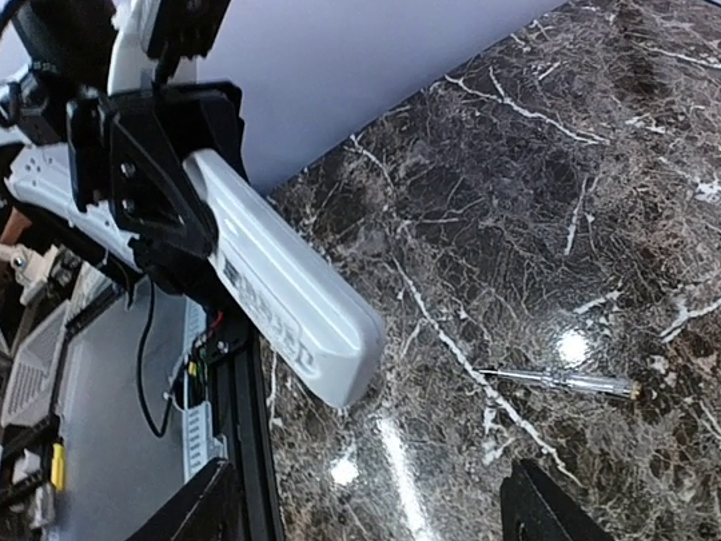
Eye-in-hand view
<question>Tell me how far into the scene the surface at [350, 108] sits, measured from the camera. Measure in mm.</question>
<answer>It's 654 mm away.</answer>
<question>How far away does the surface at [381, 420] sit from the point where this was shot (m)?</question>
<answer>That's 0.369 m.</answer>
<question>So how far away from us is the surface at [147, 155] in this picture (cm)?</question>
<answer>Approximately 18.6 cm.</answer>
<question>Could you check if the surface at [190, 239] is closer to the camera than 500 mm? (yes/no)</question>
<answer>yes</answer>
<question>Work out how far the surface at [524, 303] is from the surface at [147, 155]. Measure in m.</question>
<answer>Somewhere around 0.295 m.</answer>
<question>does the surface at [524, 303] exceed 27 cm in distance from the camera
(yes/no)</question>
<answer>yes</answer>
